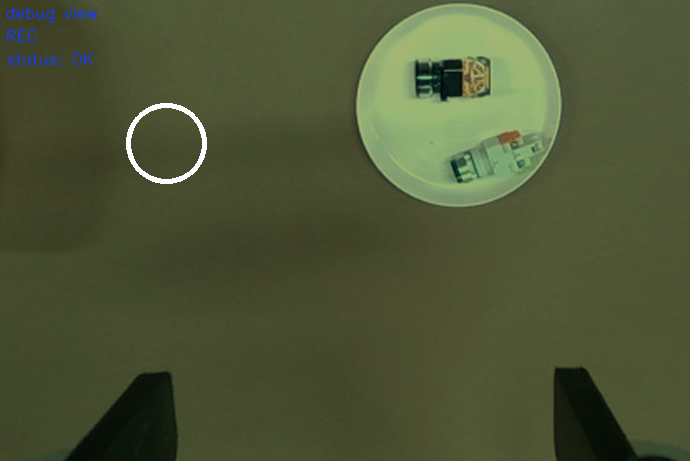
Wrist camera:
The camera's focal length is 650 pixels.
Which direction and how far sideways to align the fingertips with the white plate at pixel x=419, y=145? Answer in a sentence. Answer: The left/right gap between the gripper fingers and the white plate at pixel x=419, y=145 measures 28 mm to the right.
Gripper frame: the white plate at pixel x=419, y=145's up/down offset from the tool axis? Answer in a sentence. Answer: The up/down offset of the white plate at pixel x=419, y=145 from the tool axis, in the gripper's own frame, is 10 mm up.
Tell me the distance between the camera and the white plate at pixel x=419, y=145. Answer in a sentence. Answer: Judging by eye, the white plate at pixel x=419, y=145 is 602 mm from the camera.
